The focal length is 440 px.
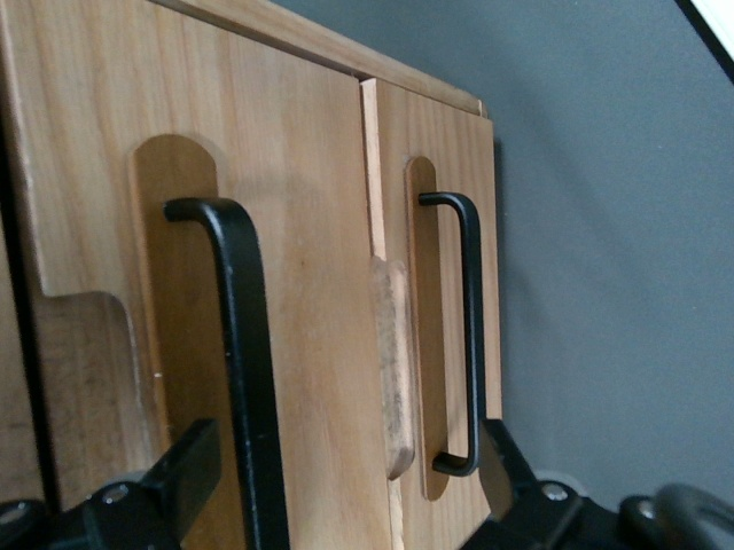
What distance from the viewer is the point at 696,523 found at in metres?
0.081

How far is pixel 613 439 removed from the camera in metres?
0.331

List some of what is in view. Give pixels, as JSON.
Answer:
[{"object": "thin black wire handle", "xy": [234, 344]}]

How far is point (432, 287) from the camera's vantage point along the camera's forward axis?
0.259 metres

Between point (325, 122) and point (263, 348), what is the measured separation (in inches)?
4.43

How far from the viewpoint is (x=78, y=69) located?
11.9 centimetres

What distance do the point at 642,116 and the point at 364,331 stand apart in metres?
0.239

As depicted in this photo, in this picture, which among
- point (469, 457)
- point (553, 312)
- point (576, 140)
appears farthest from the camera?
point (553, 312)

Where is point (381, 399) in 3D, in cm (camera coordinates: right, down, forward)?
(0.5, 6.5, 23.1)

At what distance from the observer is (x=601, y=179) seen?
0.311 m

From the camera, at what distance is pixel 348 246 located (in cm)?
21.0

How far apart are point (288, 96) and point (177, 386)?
0.389 ft

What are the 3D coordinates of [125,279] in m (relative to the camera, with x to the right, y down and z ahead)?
(-0.072, 0.001, 0.128)

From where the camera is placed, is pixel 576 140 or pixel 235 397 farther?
pixel 576 140

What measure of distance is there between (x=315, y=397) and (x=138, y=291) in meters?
0.091

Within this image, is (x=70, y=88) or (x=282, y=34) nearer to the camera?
(x=70, y=88)

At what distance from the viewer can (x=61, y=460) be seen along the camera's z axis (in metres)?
0.120

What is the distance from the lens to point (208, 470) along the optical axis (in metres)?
0.130
